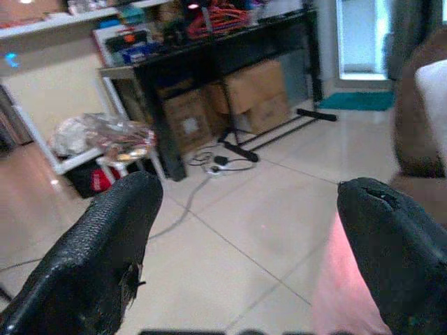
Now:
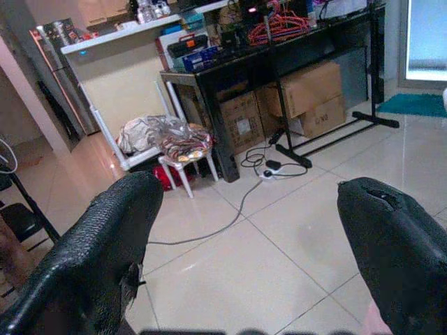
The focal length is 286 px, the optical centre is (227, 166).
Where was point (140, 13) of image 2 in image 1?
[73, 6]
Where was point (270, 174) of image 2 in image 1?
[218, 169]
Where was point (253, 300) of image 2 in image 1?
[202, 297]
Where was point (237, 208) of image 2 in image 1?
[185, 206]
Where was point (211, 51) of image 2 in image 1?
[152, 46]
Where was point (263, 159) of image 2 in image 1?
[211, 156]
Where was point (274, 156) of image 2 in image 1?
[222, 153]
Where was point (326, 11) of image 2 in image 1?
[264, 11]
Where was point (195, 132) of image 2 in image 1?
[136, 129]
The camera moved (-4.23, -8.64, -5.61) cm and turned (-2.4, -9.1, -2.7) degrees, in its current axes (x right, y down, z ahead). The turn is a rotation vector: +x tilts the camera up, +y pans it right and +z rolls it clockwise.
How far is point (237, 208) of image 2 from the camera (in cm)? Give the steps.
Same point in image 1: (185, 206)
Lens distortion: small
Without the rotation = (185, 206) rotated by (2.4, 9.1, 2.7) degrees = (229, 193)
Parallax in y = 193 − 208 = -15 px
Pixels from centre = 193 − 166 = 27 px
Depth = (focal length × move down − pixels from centre × move ahead) / parallax = (286 × (-8.64) − 27 × (-5.61)) / (-15) = (-2471.04 − (-151.47)) / (-15) = -2319.57 / (-15) = 154.6 cm
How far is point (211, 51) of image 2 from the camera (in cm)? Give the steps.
Same point in image 1: (152, 46)
Lens distortion: small
Without the rotation = (152, 46) rotated by (2.4, 9.1, 2.7) degrees = (204, 33)
Parallax in y = 33 − 51 = -18 px
Pixels from centre = 33 − 166 = -133 px
Depth = (focal length × move down − pixels from centre × move ahead) / parallax = (286 × (-8.64) − (-133) × (-5.61)) / (-18) = (-2471.04 − 746.13) / (-18) = -3217.17 / (-18) = 178.7 cm
